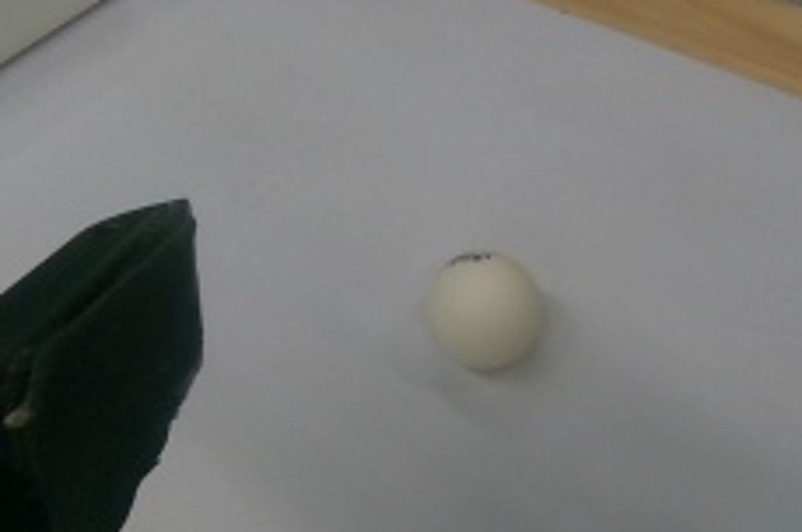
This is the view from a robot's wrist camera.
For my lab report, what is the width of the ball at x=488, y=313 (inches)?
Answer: 1.6
